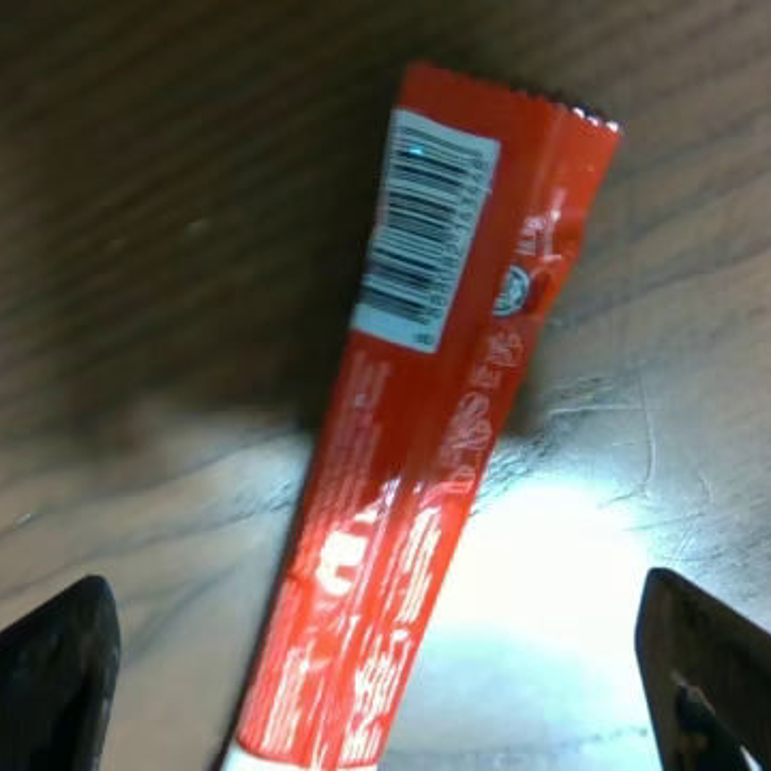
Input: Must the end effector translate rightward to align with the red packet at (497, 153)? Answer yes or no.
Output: yes
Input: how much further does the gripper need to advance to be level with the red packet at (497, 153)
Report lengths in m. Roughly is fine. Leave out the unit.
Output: 0.03
